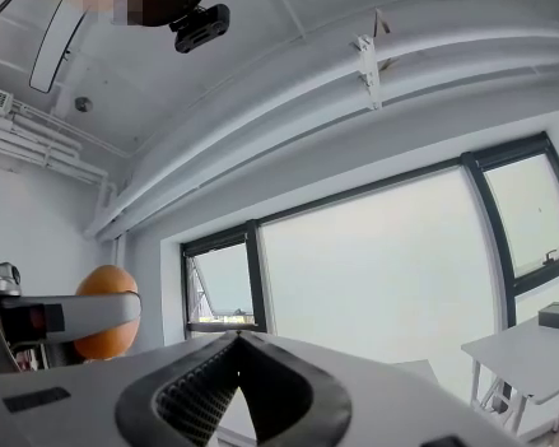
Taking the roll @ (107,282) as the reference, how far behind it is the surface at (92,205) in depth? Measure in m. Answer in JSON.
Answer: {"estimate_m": 1.62}
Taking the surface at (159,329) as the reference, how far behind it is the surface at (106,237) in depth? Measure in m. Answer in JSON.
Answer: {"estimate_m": 0.29}
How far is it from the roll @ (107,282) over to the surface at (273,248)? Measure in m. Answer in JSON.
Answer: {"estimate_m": 1.42}
